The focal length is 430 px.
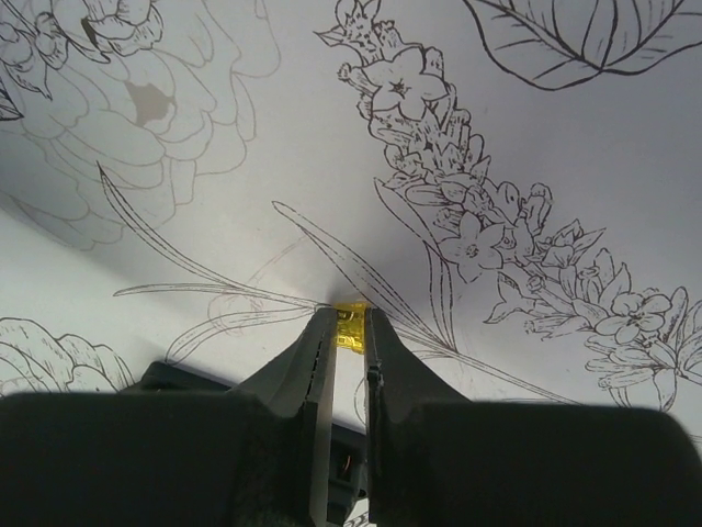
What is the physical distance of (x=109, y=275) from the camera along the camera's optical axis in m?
0.15

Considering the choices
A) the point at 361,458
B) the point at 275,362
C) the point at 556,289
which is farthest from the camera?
the point at 361,458

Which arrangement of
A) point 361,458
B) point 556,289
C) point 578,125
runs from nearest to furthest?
point 578,125, point 556,289, point 361,458

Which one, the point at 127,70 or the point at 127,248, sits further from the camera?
the point at 127,248

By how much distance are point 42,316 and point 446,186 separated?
0.16 meters

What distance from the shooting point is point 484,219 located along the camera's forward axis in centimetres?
13.3

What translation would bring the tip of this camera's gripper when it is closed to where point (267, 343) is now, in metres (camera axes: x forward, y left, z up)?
(0.012, 0.027, -0.011)

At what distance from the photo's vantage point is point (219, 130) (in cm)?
12.6

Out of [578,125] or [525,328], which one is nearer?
[578,125]

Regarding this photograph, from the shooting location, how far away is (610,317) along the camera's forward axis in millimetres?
145

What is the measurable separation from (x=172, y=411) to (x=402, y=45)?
0.11 meters

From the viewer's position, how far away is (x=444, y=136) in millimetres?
122

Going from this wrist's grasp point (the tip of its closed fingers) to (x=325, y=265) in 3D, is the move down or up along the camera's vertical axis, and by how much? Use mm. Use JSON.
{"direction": "up", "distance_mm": 18}

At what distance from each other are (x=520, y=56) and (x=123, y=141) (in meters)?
0.12

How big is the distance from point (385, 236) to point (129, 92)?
8.6cm

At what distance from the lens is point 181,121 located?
12.6 cm

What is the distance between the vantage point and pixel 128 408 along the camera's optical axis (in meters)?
0.03

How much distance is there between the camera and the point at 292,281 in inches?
5.83

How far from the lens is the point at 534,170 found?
0.409ft

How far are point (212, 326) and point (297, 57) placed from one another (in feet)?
0.32

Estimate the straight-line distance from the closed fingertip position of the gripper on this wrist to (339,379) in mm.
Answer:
31

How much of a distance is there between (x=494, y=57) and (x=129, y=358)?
0.17 metres

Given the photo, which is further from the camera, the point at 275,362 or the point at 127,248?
the point at 127,248

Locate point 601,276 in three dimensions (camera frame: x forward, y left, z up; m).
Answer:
(0.138, -0.080, -0.003)

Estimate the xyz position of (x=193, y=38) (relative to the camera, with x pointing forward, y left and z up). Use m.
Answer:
(0.115, 0.043, 0.061)

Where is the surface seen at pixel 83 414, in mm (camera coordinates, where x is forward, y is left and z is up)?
(33, 21, -12)

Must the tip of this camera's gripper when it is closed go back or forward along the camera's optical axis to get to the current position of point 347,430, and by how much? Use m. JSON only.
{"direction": "forward", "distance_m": 0.029}
